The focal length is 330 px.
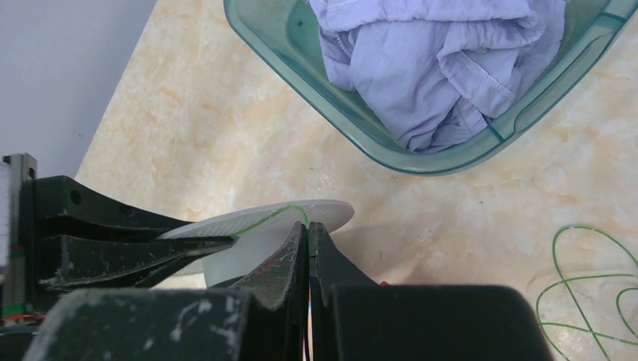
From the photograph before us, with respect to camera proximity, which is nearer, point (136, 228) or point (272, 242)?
point (136, 228)

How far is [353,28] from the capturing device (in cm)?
30.7

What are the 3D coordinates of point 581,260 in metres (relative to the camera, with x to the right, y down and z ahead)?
(0.217, 0.064, 0.266)

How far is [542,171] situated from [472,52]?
0.400ft

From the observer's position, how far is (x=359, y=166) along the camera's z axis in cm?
36.6

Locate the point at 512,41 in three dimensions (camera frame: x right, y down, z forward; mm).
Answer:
(158, -115, 263)

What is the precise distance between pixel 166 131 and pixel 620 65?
1.844 feet

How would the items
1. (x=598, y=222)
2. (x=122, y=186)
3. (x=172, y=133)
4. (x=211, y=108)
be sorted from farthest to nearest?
(x=122, y=186), (x=172, y=133), (x=211, y=108), (x=598, y=222)

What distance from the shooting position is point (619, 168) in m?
0.263

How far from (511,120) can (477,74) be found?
2.78 inches

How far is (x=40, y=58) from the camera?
0.547 meters

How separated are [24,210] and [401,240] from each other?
0.957ft

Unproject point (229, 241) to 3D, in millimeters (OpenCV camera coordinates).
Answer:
(-64, 42, 234)

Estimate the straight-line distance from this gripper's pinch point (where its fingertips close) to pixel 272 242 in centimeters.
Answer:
10.4

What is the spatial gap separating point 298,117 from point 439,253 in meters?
0.229

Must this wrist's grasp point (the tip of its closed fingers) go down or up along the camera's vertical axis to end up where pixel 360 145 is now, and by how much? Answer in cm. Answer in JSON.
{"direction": "up", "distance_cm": 5.2}

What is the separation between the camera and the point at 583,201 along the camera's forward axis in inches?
10.66

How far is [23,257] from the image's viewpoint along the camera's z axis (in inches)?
5.33

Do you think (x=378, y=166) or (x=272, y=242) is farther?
(x=378, y=166)

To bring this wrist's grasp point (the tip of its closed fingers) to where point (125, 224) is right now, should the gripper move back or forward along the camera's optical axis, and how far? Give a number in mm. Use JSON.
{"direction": "forward", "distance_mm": 31}

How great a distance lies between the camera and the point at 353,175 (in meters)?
0.368

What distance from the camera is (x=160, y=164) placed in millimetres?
520

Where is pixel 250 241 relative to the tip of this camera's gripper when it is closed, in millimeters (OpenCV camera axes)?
(-47, 23, 93)

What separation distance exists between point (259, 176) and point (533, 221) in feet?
1.007

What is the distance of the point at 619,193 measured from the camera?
10.27 inches

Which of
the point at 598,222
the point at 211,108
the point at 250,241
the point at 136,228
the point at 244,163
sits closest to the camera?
the point at 136,228

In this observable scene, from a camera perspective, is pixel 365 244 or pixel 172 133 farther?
pixel 172 133
